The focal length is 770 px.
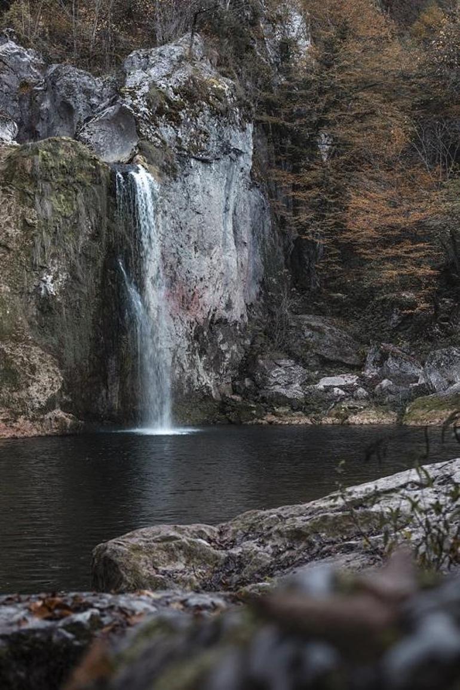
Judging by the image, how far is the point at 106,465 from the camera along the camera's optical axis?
1631 cm

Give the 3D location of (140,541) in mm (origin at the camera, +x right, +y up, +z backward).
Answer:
(-839, -1846, -7223)

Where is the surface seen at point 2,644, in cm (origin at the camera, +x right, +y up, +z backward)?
(-76, -100, -258)

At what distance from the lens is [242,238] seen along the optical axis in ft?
106

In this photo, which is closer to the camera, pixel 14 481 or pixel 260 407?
pixel 14 481

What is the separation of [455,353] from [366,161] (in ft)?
36.7

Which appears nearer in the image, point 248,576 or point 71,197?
point 248,576

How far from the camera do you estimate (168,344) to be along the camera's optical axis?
1107 inches

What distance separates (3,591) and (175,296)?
2157 centimetres

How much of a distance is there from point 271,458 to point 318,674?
53.2 feet

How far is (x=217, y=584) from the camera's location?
661cm

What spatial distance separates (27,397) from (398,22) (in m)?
38.8

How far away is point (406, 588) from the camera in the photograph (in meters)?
1.44

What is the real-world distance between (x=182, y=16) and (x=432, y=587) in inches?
1466

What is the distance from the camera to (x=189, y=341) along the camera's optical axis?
29.1 metres

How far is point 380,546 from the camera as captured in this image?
6.18 metres

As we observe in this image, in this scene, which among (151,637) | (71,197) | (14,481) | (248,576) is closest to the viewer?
(151,637)

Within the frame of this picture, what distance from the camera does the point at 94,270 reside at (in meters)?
26.0

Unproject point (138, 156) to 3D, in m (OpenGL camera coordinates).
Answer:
(-3.31, 6.80, -27.78)

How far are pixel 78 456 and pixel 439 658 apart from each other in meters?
17.2

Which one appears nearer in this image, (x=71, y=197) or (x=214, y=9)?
(x=71, y=197)

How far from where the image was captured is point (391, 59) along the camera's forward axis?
36219mm

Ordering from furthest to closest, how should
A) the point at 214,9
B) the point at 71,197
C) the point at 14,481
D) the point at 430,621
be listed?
the point at 214,9 → the point at 71,197 → the point at 14,481 → the point at 430,621
